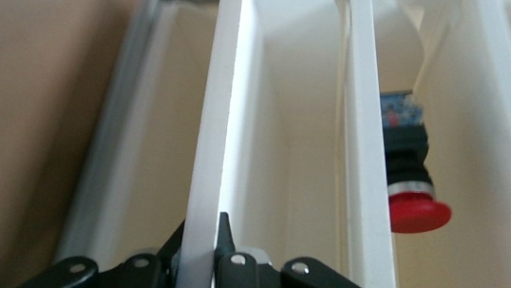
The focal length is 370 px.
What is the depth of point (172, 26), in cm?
25.9
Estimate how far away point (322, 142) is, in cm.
33.1
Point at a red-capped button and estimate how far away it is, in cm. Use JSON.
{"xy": [417, 213], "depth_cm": 18.7}
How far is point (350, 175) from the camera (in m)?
0.19
